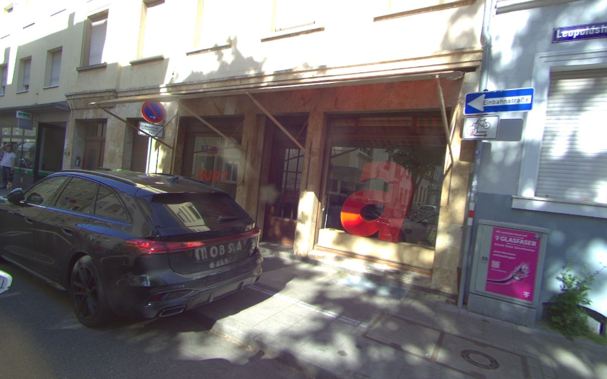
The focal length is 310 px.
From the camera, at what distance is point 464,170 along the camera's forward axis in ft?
15.3

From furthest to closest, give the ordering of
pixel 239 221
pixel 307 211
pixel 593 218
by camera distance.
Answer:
1. pixel 307 211
2. pixel 593 218
3. pixel 239 221

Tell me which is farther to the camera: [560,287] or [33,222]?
[560,287]

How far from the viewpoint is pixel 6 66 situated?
1485cm

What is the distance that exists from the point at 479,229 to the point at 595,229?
1269 millimetres

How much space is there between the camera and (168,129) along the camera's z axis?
8.34 meters

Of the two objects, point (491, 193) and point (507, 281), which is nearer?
point (507, 281)

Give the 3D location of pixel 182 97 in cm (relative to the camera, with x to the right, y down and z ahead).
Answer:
(-230, -181, 585)

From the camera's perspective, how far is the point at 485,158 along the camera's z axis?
454cm

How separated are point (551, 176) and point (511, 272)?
1.45 m

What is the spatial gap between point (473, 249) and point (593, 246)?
52.1 inches

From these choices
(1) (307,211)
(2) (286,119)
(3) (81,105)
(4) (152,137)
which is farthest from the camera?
(3) (81,105)

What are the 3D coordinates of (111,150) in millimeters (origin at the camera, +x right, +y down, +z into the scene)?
(-6070, -1449, 9787)

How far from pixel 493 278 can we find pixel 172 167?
7.47 m

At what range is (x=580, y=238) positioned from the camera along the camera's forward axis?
3.97m

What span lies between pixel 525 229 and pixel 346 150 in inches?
311

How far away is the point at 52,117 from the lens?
12.2 meters

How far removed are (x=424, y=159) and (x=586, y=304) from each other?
22.0ft

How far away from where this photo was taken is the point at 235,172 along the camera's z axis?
10340mm

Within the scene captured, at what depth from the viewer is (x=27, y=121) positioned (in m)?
12.6

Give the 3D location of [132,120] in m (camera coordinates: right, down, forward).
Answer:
(-5.28, -2.29, 9.58)

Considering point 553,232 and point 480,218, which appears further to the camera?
point 480,218

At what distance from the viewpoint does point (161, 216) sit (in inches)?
115
